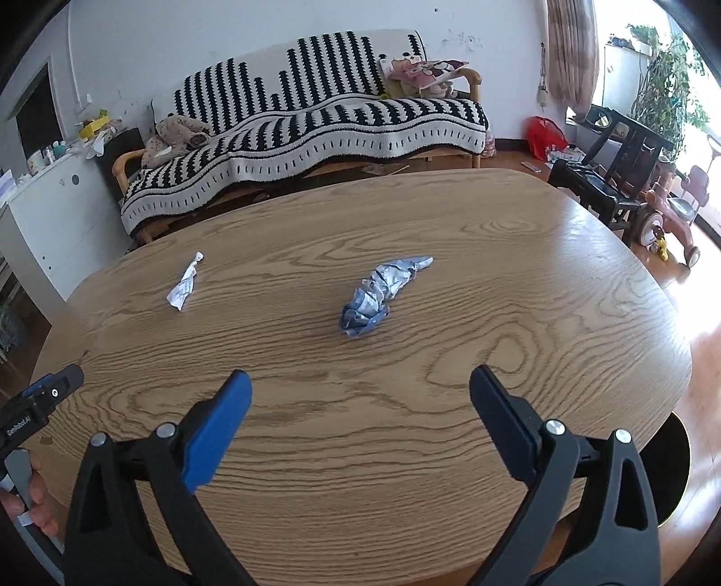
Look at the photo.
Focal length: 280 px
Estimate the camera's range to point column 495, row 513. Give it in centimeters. around 12.6 centimeters
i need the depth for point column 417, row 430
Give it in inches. around 7.1 inches
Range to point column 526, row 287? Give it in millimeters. around 256 millimeters
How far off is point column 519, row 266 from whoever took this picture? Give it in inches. around 11.0 inches
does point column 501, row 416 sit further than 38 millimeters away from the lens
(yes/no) yes
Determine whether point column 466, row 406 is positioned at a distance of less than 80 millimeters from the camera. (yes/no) no
